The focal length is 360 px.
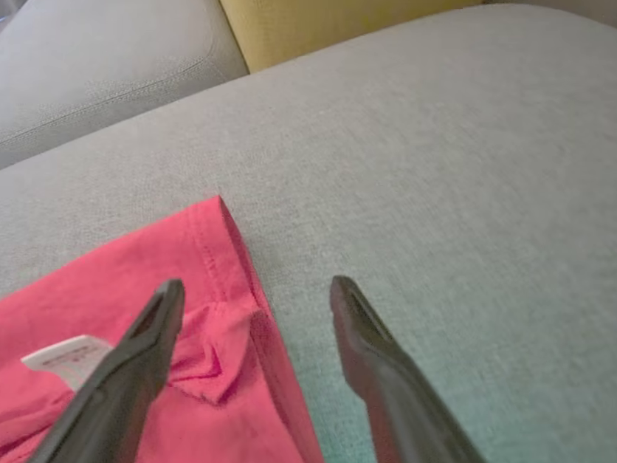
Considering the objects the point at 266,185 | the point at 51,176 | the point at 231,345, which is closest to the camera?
the point at 231,345

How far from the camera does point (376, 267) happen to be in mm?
180

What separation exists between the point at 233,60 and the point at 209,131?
0.30m

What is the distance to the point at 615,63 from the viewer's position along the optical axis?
25.6cm

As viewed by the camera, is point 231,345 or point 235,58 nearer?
point 231,345

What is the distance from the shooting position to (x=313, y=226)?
0.656ft

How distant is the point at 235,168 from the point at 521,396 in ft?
0.62

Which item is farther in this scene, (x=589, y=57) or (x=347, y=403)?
(x=589, y=57)

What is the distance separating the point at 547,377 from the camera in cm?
14.8

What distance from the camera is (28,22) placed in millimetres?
800

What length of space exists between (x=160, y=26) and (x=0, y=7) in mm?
3469

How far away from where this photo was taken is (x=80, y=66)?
0.53 meters

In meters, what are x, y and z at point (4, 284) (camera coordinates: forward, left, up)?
(0.219, 0.204, -0.036)

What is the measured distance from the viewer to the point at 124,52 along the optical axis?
1.774 feet

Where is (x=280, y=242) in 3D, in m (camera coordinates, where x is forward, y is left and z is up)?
(0.197, 0.015, -0.006)

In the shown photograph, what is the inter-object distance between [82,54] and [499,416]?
72.0 cm

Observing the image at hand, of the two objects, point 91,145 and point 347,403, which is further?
point 91,145

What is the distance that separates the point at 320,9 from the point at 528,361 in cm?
41.5

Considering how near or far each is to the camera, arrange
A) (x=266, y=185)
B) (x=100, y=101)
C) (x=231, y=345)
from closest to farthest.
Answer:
(x=231, y=345) < (x=266, y=185) < (x=100, y=101)

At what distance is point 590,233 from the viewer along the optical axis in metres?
0.18

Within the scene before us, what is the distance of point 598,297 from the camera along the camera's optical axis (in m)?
0.16

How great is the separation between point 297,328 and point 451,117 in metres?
0.16

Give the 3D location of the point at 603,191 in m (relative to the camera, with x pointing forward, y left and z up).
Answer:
(0.193, -0.139, 0.019)
